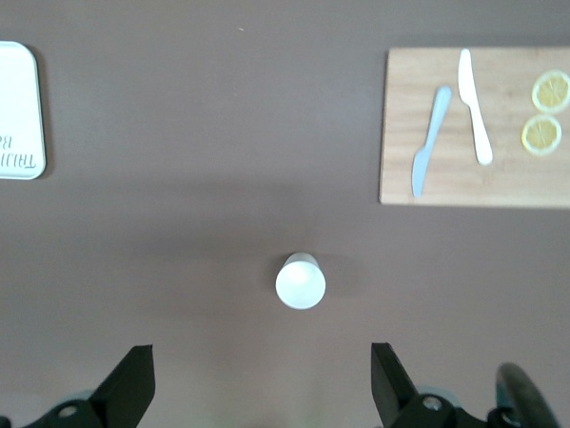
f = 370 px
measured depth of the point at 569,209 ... 23.6 in
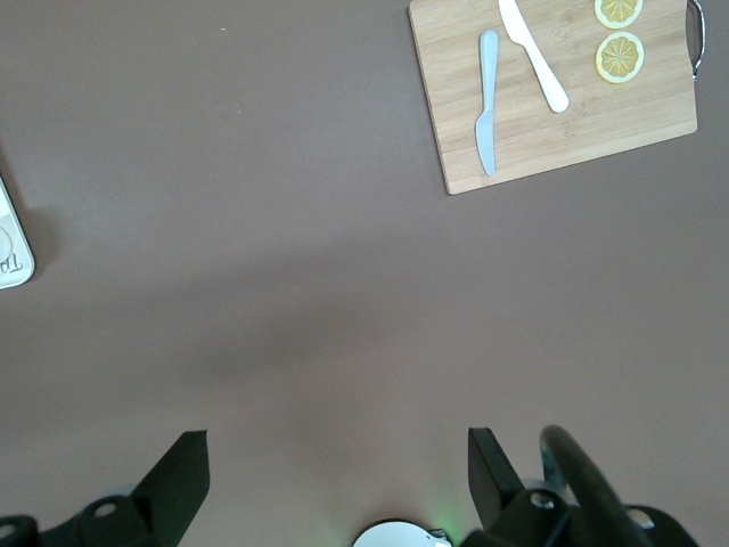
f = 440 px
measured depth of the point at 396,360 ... 25.4 in
